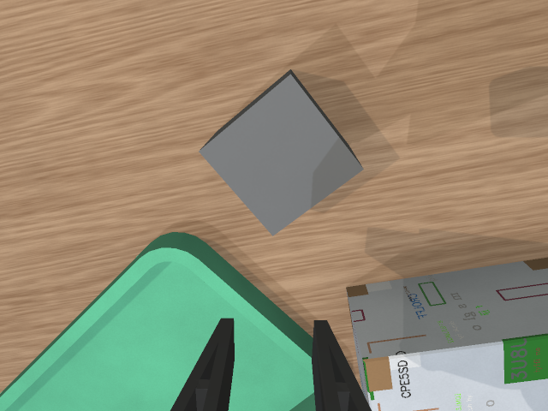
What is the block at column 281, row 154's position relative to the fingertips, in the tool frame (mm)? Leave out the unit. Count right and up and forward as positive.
(+2, +36, +60)
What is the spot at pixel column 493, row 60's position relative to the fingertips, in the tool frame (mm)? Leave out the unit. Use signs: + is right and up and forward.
(+94, +67, +102)
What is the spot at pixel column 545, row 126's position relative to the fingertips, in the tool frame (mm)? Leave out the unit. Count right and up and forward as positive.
(+121, +39, +101)
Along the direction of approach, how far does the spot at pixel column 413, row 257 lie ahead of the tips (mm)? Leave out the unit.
101
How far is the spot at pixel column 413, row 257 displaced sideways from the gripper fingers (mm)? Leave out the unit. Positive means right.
+70
